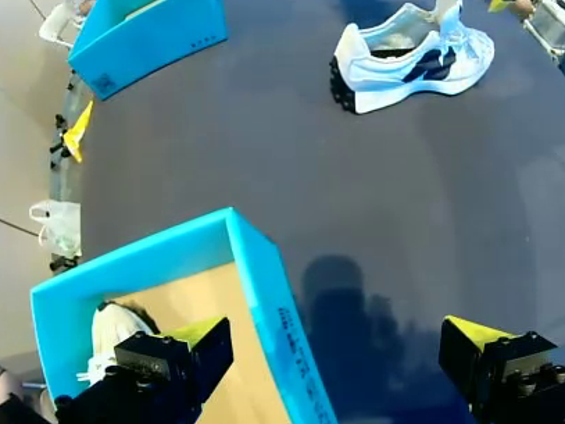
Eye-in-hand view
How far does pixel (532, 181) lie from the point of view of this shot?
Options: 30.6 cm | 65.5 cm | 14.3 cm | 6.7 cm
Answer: 30.6 cm
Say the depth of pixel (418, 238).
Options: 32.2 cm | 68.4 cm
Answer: 32.2 cm
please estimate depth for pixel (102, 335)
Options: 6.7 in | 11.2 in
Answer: 11.2 in
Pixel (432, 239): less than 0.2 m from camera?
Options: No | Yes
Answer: No
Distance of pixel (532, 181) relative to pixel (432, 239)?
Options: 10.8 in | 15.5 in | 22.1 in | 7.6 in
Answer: 7.6 in
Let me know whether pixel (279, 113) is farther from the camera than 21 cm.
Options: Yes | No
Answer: Yes
